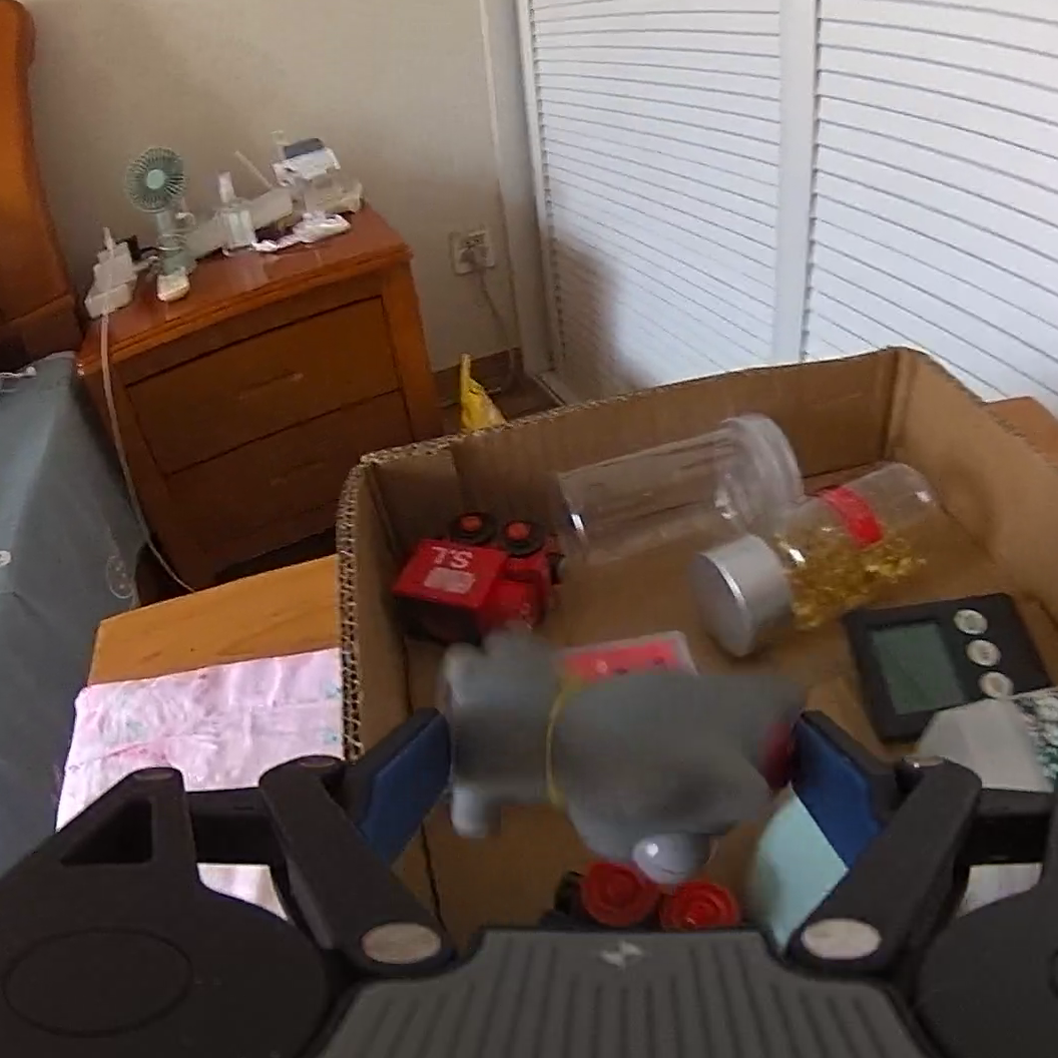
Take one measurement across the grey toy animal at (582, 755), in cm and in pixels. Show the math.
Real size ~ 5.8 cm
Edges: (451, 732), (775, 789)
Size in the image = sqrt((775 - 451)**2 + (789 - 732)**2) = 329 px
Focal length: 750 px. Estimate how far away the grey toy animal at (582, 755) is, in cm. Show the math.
Depth = focal length * real size / size in the image = 750 * 5.8 / 329 = 13.2 cm
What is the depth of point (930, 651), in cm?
24.0
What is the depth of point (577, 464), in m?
0.303
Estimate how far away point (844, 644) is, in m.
0.262
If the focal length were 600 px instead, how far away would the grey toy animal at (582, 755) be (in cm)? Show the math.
Depth = focal length * real size / size in the image = 600 * 5.8 / 329 = 10.6 cm
